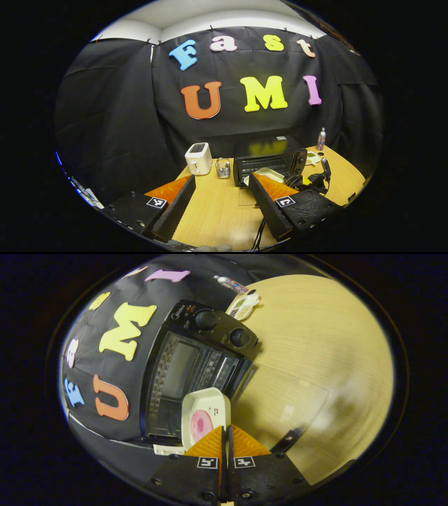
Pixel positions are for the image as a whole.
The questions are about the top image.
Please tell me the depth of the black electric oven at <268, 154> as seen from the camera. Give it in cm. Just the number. 41.4
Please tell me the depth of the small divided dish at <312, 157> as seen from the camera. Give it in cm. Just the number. 51.5
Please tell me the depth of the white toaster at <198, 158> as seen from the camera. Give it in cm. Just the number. 55.5
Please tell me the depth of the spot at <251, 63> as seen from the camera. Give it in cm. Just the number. 70.6
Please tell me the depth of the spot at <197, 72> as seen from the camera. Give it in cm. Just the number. 76.9
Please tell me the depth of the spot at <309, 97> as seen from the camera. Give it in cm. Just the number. 68.3
